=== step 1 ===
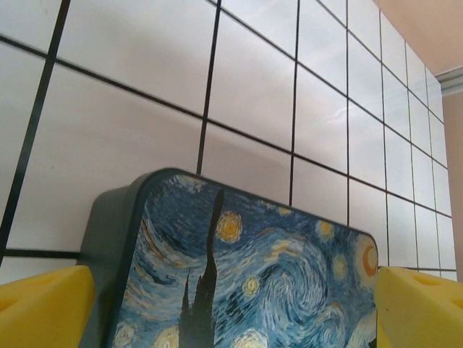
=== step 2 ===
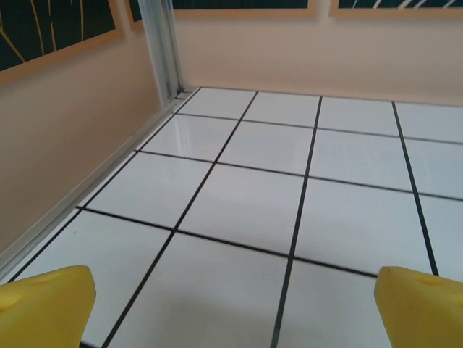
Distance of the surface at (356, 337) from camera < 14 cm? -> no
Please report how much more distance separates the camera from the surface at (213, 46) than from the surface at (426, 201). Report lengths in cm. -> Around 22.6 cm, I think.
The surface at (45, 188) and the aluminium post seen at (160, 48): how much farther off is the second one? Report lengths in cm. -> Around 17.5 cm, I think.
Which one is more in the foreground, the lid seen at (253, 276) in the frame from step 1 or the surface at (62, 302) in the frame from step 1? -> It's the surface at (62, 302) in the frame from step 1.
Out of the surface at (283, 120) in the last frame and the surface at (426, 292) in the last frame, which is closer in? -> It's the surface at (426, 292) in the last frame.
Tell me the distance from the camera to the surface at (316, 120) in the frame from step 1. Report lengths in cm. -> It's about 30.2 cm away.
